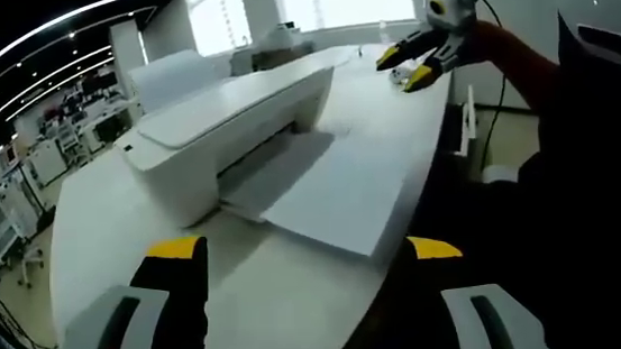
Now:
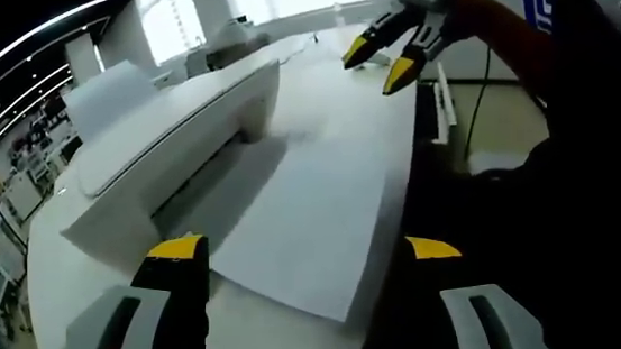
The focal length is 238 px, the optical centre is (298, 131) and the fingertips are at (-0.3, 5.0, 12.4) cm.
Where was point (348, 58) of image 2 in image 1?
[380, 63]
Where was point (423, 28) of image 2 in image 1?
[444, 46]
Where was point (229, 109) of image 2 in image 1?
[293, 100]
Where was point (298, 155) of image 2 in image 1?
[340, 147]
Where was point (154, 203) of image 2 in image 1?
[218, 168]
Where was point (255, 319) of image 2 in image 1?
[294, 263]
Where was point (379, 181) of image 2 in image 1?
[404, 167]
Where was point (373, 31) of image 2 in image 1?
[404, 44]
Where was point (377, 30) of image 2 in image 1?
[408, 44]
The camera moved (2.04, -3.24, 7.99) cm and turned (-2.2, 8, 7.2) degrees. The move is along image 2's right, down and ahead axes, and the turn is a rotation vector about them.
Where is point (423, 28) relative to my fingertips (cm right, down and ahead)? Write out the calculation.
Match in image 1: (444, 46)
Lens distortion: too large to triangulate
Depth by eye: about 21.8 cm
Right of the camera: about 13.8 cm
Down from the camera: about -11.3 cm
From the fingertips = (right, down, depth) - fingertips = (13.8, -11.3, 21.8) - (-0.3, 5.0, 12.4) = (14.1, -16.3, 9.4) cm
Would closing now pinch that exact spot? no
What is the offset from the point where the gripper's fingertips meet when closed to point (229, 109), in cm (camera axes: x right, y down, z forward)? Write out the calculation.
Match in image 1: (293, 100)
Lens distortion: small
With the camera's turn undone = (293, 100) rotated by (2.2, -8, -7.2) degrees = (255, 93)
Parallax in x = 255 - 229 = 26 px
Pixels from centre = 255 - 298 = -43 px
Depth = (focal length * move right - pixels from centre * move ahead) / parallax = (238 * 2.04 - (-43) * 7.99) / 26 = (485.52 - (-343.57)) / 26 = 829.09 / 26 = 31.9 cm
Right of the camera: about -9.6 cm
Down from the camera: about -3.0 cm
From the fingertips = (right, down, depth) - fingertips = (-9.6, -3.0, 31.9) - (-0.3, 5.0, 12.4) = (-9.3, -8.0, 19.5) cm
Would closing now pinch that exact spot? no
